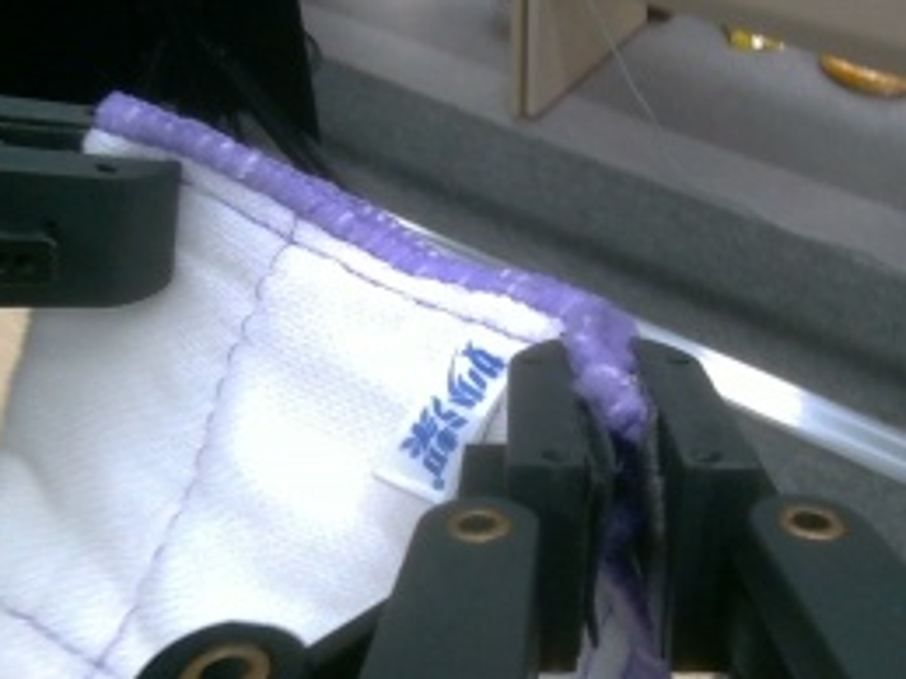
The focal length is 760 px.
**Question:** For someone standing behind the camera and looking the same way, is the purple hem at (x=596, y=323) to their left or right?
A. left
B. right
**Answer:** B. right

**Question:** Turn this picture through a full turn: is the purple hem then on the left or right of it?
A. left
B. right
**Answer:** B. right

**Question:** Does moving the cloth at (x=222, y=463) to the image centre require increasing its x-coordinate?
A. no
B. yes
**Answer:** B. yes

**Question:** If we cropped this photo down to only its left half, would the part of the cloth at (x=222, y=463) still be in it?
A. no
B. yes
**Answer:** B. yes

